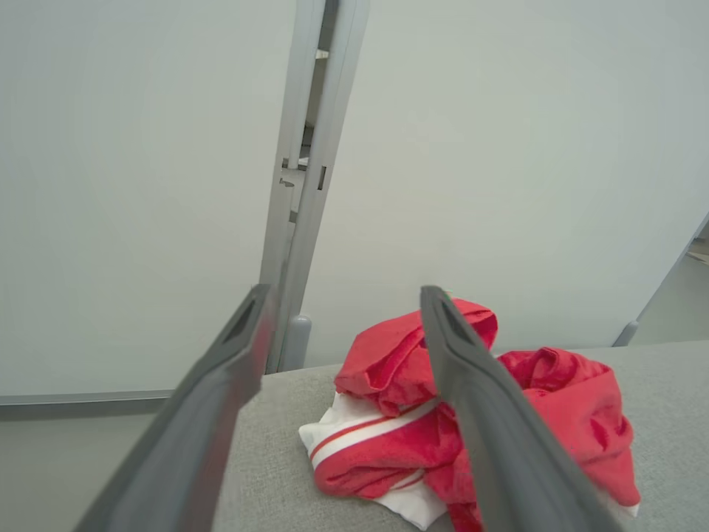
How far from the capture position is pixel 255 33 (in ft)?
1.513

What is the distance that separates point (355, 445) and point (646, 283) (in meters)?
1.035

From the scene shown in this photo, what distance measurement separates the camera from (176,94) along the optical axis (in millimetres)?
460

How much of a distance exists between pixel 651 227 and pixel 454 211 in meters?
0.523

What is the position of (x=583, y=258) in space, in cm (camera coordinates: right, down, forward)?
(50.4, -1.7, 81.8)

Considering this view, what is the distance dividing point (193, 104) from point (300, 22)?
17.1cm

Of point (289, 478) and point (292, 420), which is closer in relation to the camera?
point (289, 478)

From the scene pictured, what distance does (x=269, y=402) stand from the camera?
12.56 inches

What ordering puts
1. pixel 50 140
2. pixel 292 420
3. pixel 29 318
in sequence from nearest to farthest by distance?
1. pixel 292 420
2. pixel 50 140
3. pixel 29 318

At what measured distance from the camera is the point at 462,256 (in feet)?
2.362

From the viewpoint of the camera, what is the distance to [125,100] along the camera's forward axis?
1.457ft

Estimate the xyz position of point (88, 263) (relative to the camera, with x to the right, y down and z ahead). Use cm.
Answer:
(-39.6, -0.5, 51.0)

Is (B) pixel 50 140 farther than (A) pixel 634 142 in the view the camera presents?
No

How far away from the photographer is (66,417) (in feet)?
2.036

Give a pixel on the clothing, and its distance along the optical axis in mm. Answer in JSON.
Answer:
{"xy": [379, 442], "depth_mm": 229}

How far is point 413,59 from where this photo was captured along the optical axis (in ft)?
1.716

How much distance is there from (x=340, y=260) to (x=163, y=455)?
58.7cm

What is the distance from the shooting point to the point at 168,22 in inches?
16.78
